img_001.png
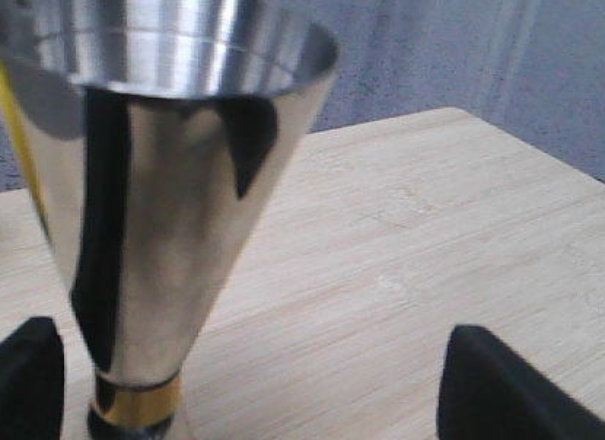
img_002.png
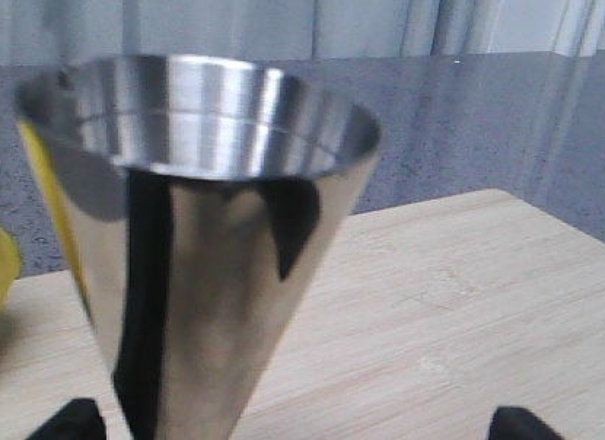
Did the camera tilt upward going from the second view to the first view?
no
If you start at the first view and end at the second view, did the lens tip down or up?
up
